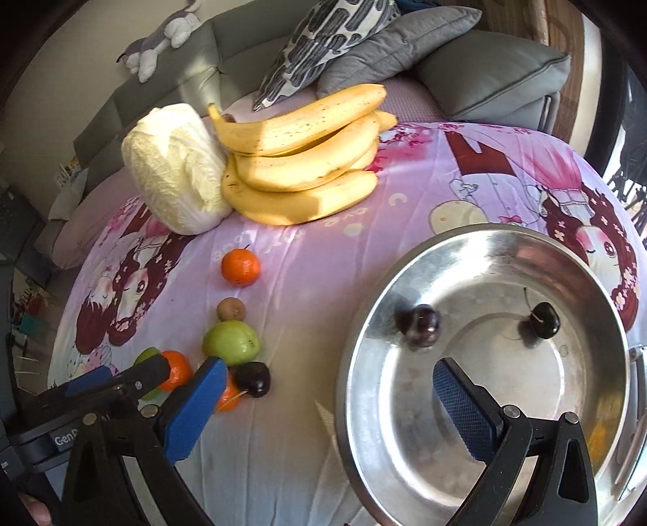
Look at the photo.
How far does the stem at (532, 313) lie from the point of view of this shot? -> 136 mm
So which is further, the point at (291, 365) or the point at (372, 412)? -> The point at (291, 365)
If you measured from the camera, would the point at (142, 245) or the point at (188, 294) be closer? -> The point at (188, 294)
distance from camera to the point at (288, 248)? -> 241 mm
